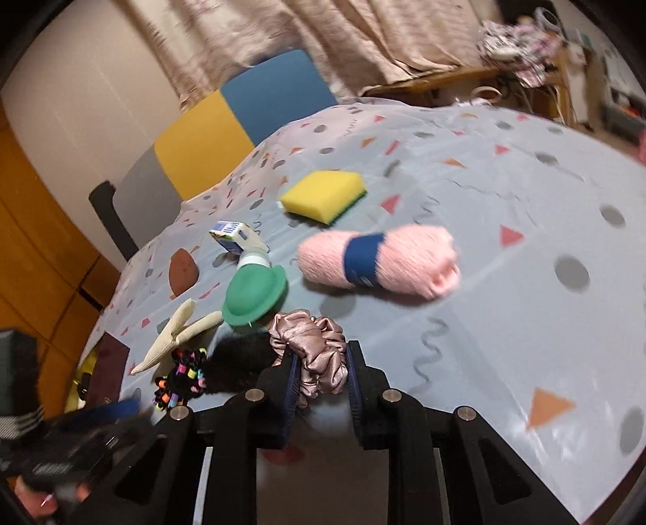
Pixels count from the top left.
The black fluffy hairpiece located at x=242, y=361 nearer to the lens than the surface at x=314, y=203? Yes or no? Yes
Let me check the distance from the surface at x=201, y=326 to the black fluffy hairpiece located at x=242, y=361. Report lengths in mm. Around 78 millimeters, point to point.
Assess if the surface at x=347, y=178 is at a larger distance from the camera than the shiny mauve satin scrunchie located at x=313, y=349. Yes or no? Yes
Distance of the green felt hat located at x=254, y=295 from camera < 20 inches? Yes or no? Yes
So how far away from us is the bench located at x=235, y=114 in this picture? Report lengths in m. 0.765 meters, roughly.
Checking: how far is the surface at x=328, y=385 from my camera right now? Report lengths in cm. I'd say 10.1 centimeters.
